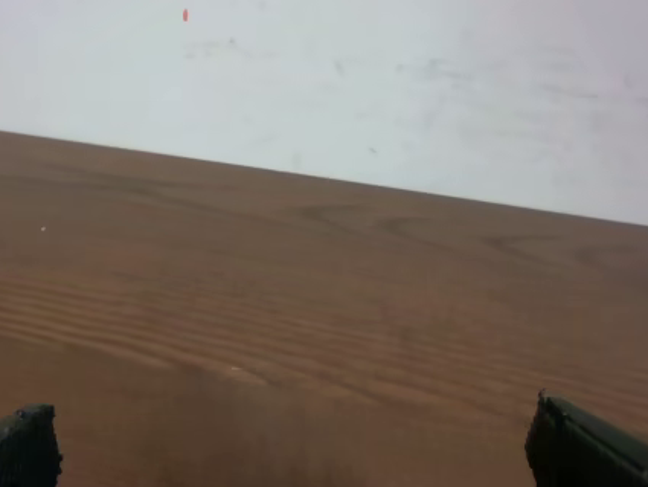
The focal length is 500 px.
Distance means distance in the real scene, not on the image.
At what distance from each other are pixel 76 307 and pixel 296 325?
16.5cm

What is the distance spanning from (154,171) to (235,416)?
0.370 metres

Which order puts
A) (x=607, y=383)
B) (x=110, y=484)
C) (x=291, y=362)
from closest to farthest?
(x=110, y=484) < (x=291, y=362) < (x=607, y=383)

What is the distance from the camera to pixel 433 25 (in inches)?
20.68

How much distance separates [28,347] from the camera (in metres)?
0.313

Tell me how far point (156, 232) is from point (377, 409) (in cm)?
26.6

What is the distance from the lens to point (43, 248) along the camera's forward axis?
411mm

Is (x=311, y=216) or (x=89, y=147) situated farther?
(x=89, y=147)

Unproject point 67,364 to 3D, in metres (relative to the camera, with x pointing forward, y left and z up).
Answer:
(0.307, 0.167, -0.079)

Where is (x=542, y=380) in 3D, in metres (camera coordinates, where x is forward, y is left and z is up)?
(0.362, -0.154, -0.098)

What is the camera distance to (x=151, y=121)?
59.6cm

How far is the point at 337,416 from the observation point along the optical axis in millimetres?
306

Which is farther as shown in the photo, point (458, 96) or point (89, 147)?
point (89, 147)

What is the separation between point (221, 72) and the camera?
1.839 feet

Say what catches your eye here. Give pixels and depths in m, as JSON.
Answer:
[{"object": "white wall", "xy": [404, 67], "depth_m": 0.548}]

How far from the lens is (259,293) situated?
402 mm

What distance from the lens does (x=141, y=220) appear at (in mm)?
474

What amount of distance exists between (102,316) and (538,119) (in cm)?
49.4
